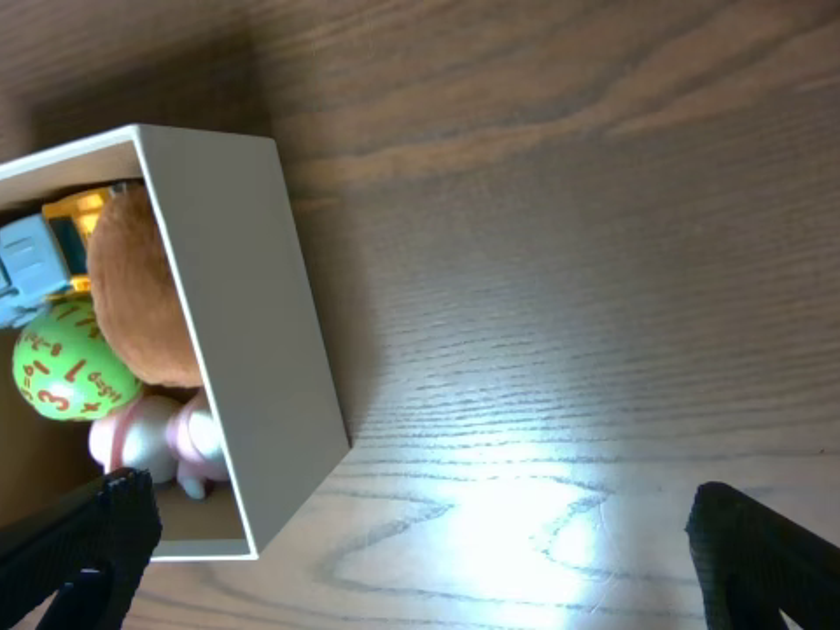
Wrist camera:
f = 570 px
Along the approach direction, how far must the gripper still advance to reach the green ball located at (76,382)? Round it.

Approximately 18 centimeters.

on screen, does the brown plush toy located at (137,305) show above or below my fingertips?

Above.

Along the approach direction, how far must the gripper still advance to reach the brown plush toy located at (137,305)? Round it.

Approximately 16 centimeters.

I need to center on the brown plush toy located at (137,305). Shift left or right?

Left.

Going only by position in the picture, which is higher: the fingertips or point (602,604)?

The fingertips.

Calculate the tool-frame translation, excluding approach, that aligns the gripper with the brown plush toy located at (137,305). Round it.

Left: 13 centimeters, down: 3 centimeters.

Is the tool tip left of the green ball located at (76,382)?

No.

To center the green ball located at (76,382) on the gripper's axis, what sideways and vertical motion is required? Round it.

Left: 18 centimeters, down: 9 centimeters.

